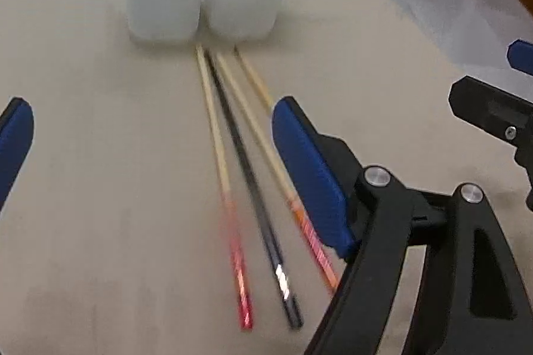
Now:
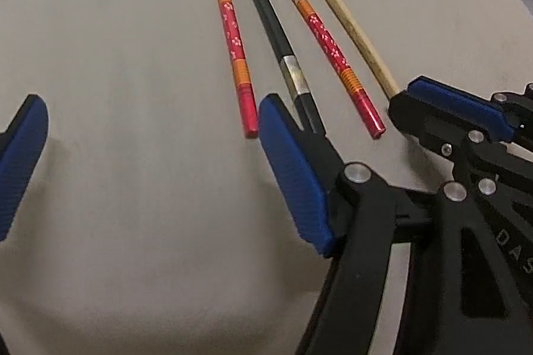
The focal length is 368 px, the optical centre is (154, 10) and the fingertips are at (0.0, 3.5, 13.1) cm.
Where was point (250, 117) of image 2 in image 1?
[246, 317]
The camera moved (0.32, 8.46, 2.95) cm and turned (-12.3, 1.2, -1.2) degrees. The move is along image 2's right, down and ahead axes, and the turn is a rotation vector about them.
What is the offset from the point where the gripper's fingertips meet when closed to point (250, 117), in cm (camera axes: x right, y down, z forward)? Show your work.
Same point in image 1: (246, 317)
Lens distortion: too large to triangulate
Depth by eye: about 13.6 cm
Right of the camera: about 3.8 cm
Down from the camera: about 4.2 cm
From the fingertips = (right, down, depth) - fingertips = (3.8, 4.2, 13.6) - (0.0, 3.5, 13.1) = (3.8, 0.7, 0.5) cm
Would closing now pinch that exact spot? maybe
